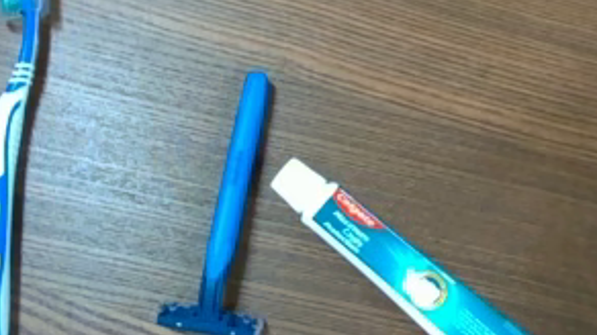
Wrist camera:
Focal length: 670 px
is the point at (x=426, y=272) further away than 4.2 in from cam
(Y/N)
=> Y
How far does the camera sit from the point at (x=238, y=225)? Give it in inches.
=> Somewhere near 10.8 in.
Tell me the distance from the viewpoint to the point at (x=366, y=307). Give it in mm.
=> That's 278 mm.
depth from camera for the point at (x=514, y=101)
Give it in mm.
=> About 292 mm.
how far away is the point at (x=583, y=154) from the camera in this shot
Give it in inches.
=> It's 11.2 in away.
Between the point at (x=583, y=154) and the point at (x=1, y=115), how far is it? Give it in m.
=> Around 0.254 m, point to point.
